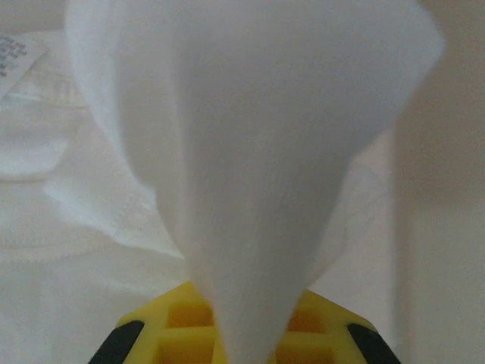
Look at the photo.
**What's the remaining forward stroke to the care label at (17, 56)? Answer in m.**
0.07m.

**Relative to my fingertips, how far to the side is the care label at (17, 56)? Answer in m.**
Left by 0.10m.

